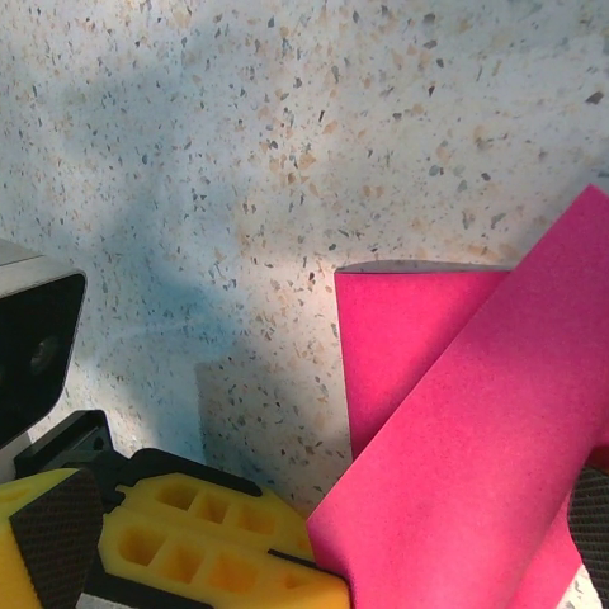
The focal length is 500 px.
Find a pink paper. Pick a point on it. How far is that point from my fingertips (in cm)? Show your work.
Where the fingertips would meet: pixel (337, 494), depth ≈ 9.3 cm
Pink paper: pixel (448, 449), depth ≈ 9.6 cm
Forward = object depth - fingertip depth = 9.6 - 9.3 = 0.3 cm
Right of the fingertips ≈ 2.1 cm
Down from the fingertips ≈ -0.7 cm
Distance = √(forward² + right² + down²) = √(0.3² + 2.1² + (-0.7)²) = 2.2 cm
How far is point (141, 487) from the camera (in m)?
0.137
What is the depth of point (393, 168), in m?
0.103
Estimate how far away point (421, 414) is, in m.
0.098
